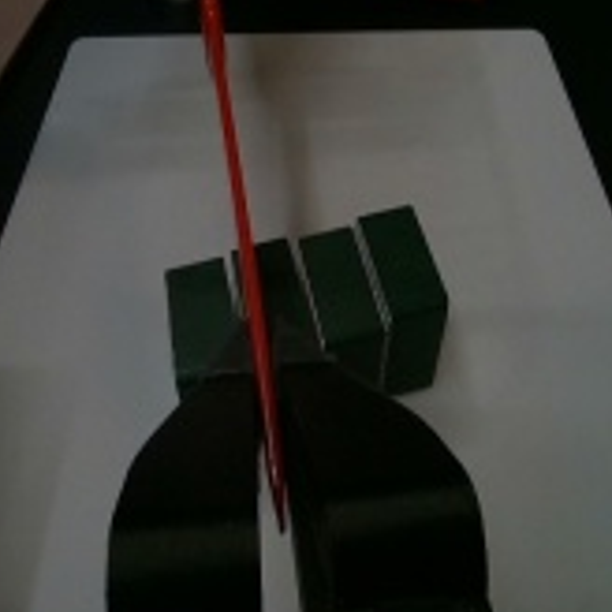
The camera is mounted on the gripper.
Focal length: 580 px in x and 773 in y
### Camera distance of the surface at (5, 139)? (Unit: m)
0.262 m

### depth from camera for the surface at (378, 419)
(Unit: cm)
9.4 cm

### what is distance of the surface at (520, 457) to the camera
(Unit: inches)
7.3 in

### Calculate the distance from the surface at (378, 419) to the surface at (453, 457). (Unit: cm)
1.3 cm

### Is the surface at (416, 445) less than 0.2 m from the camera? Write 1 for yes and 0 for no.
1

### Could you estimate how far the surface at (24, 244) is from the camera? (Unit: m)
0.229 m

